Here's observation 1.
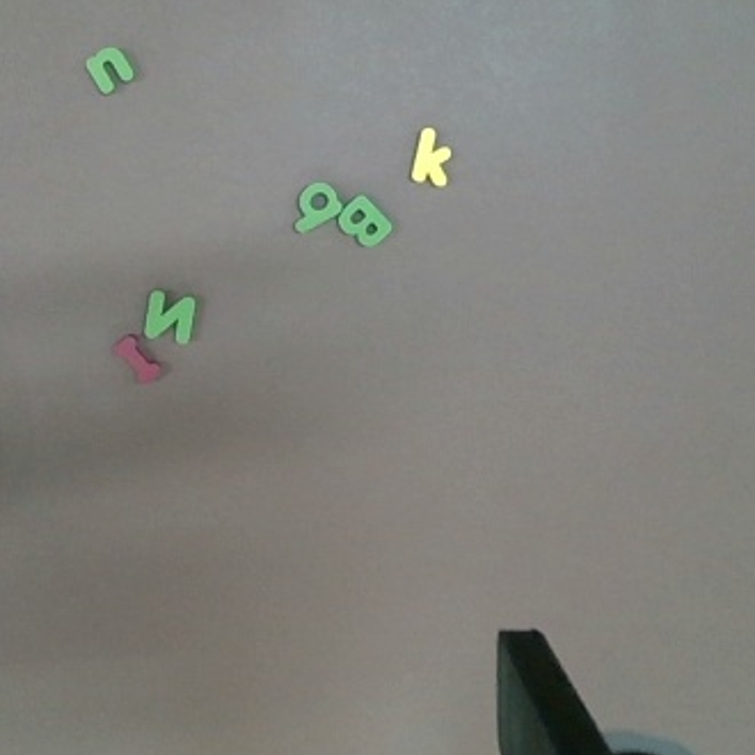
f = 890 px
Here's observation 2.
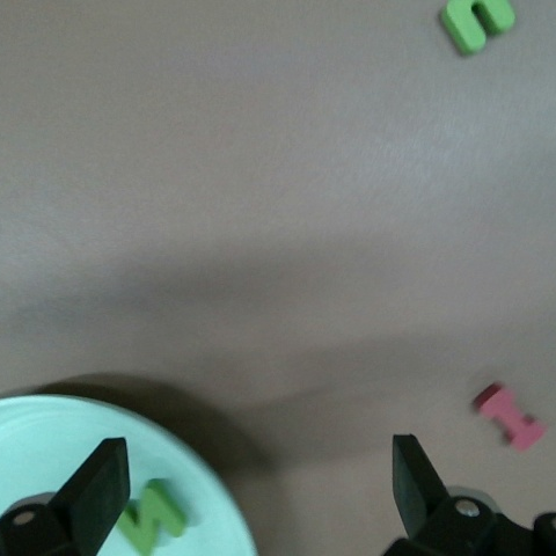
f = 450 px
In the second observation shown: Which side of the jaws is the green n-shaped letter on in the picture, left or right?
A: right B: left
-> A
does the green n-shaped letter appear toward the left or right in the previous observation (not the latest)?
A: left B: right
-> A
